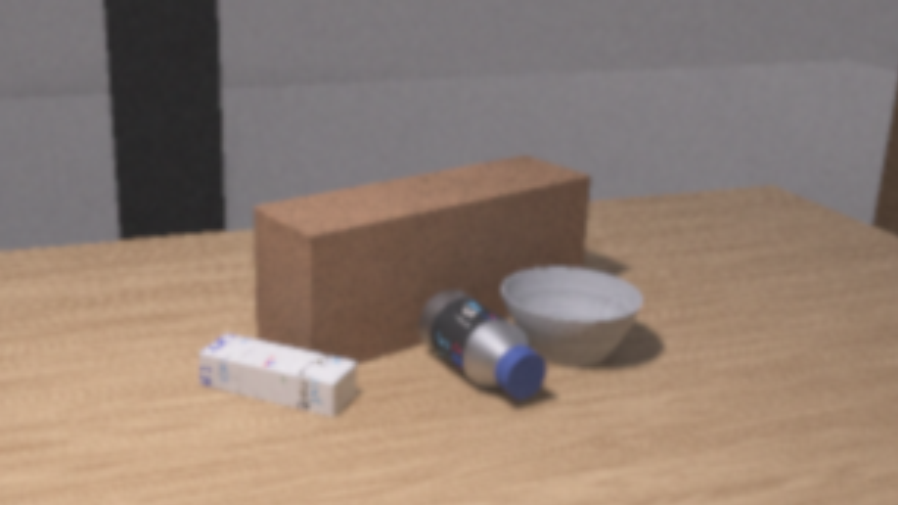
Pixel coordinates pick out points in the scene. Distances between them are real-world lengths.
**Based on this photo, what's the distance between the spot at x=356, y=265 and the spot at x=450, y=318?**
0.070 m

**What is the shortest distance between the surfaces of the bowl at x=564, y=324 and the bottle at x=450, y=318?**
0.012 m

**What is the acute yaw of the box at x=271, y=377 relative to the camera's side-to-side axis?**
21°

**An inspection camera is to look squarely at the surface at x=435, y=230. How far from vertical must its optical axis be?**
90°

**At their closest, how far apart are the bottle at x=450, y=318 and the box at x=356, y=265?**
0.011 m

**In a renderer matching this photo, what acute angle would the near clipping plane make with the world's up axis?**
20°

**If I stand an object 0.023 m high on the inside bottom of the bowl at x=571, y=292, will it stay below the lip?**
yes

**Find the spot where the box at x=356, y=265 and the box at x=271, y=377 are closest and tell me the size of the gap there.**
0.006 m

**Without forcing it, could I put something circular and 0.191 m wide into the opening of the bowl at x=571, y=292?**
no

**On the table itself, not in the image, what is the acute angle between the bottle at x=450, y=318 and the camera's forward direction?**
33°

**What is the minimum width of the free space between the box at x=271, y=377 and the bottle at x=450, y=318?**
0.063 m

